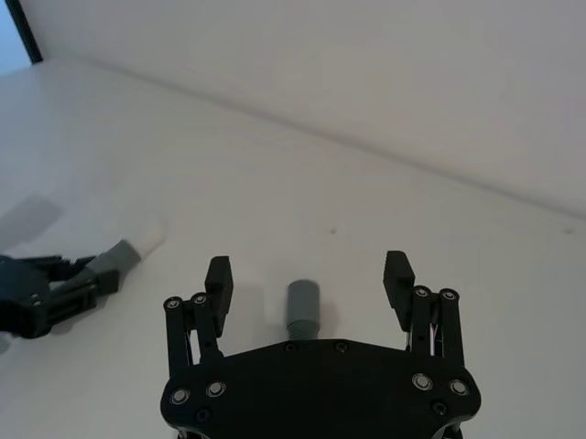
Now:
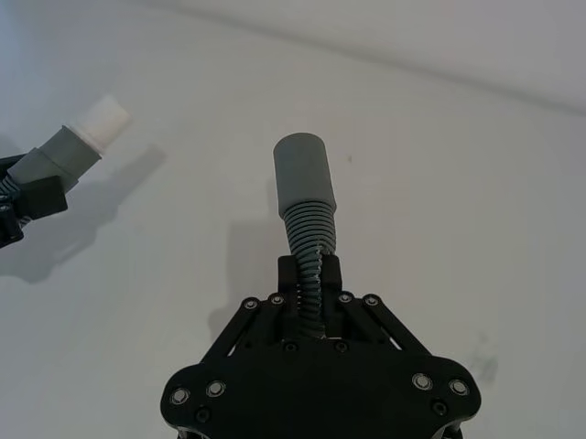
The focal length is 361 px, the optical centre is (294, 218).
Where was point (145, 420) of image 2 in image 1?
out of view
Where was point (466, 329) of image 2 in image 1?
hidden
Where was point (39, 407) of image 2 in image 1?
out of view
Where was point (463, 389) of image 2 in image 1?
on the gripper
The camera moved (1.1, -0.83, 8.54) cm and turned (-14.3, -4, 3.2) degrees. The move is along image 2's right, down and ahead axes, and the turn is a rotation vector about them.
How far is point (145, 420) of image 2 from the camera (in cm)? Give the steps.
Same point in image 1: out of view, so can't triangulate
Estimated depth ~ 18.5 cm
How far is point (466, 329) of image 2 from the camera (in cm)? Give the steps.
Same point in image 1: hidden, so can't triangulate
Estimated depth ~ 20.2 cm
